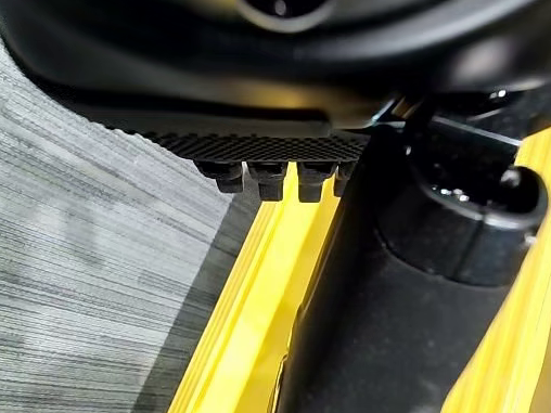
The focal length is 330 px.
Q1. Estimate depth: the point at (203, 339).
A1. 546 millimeters.

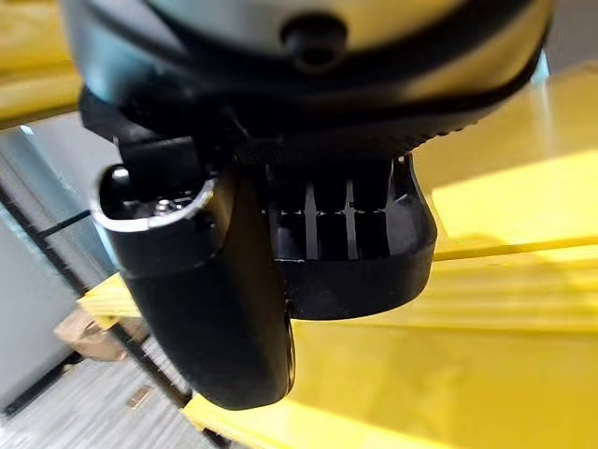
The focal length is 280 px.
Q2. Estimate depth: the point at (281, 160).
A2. 66 millimeters.

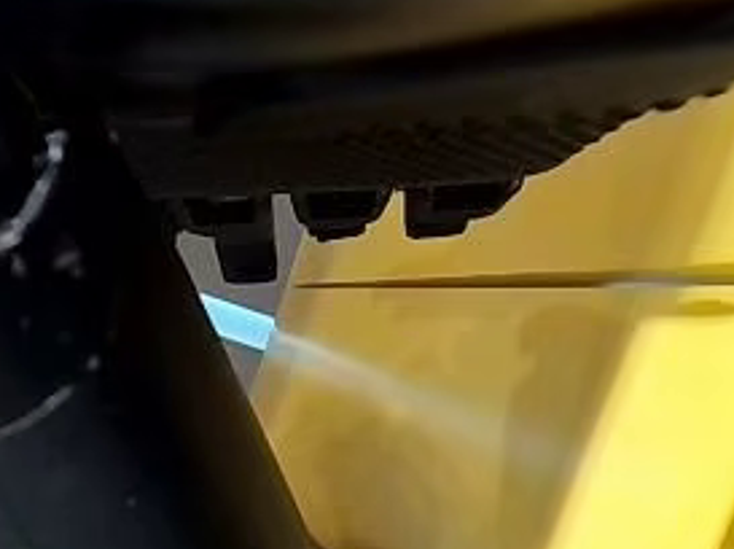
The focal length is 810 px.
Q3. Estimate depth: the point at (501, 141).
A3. 70 millimeters.

